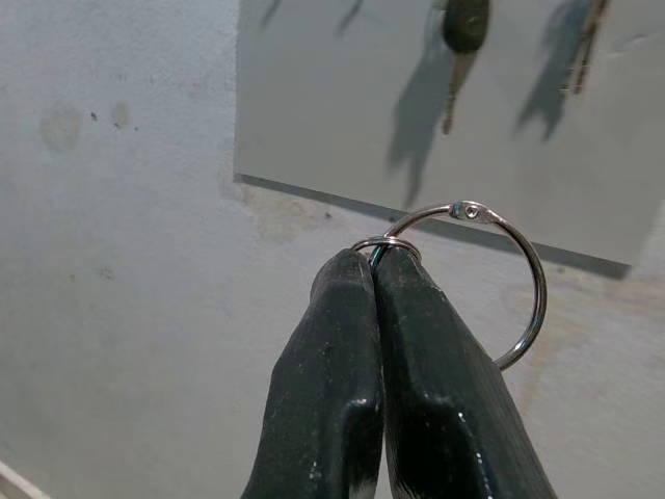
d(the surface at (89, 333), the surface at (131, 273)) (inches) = 5.7
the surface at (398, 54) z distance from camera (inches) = 10.8
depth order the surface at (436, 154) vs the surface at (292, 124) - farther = surface at (292, 124)
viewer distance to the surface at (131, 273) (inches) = 18.6
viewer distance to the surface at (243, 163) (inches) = 14.2
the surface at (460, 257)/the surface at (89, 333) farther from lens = surface at (89, 333)
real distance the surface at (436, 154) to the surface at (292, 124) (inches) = 4.6
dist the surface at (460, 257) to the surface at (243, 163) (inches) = 7.7
